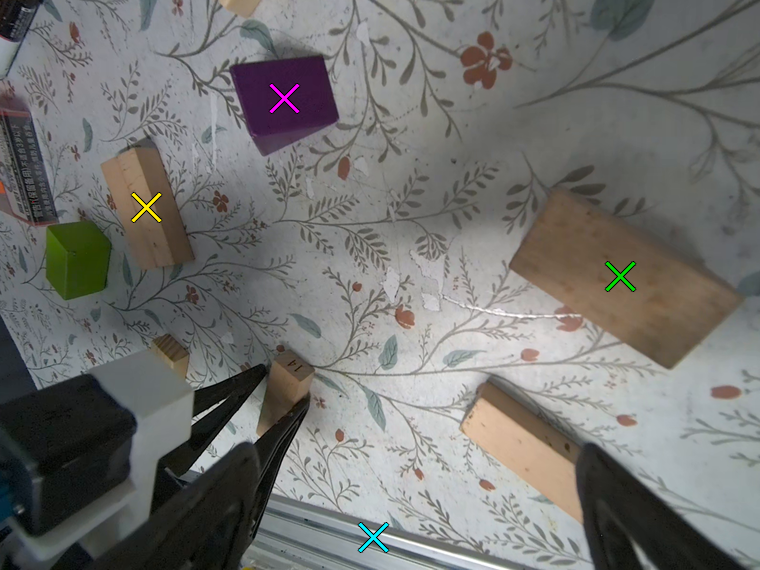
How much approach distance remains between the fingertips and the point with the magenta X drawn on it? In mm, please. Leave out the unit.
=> 108
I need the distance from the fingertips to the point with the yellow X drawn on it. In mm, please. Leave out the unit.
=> 247
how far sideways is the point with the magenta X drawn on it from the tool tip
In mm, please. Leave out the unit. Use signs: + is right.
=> -60
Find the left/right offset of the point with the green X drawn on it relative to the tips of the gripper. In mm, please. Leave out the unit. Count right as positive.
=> +66
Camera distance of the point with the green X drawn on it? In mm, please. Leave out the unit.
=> 102
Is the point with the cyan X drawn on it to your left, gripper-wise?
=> Yep.
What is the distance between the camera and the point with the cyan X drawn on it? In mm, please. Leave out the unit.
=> 243
